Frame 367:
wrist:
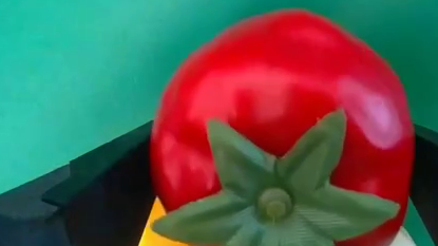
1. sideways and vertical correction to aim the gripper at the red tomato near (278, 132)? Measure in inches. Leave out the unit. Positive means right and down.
(-0.2, -0.9)
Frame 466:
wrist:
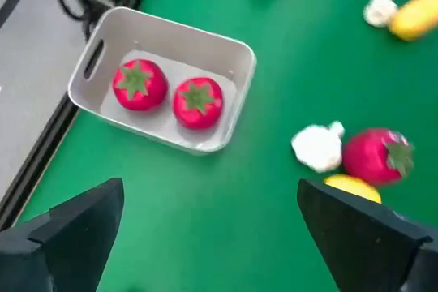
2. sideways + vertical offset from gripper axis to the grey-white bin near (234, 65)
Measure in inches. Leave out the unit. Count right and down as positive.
(2.0, -1.5)
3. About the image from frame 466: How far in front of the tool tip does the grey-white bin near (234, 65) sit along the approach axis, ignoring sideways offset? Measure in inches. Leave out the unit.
11.0
